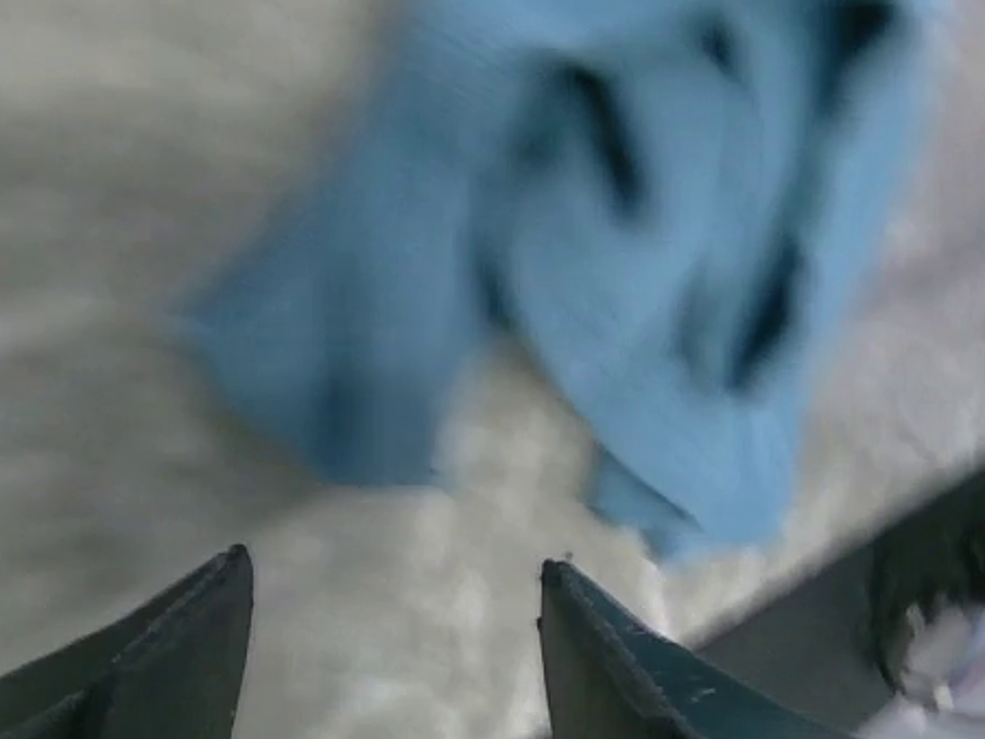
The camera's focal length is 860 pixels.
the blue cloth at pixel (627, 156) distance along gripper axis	7.8 centimeters.
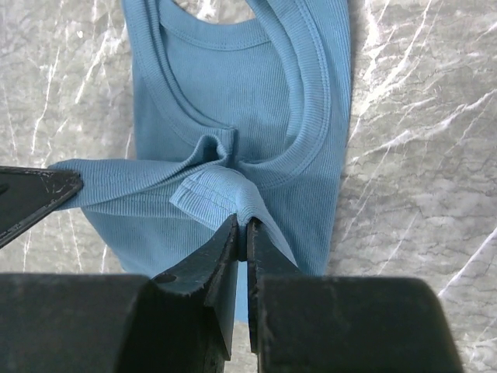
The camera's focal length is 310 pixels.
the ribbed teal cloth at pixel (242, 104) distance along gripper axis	11.7 centimeters.
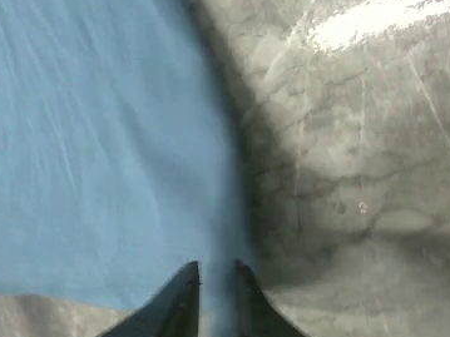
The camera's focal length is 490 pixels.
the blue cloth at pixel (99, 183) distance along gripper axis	9.2 centimeters.
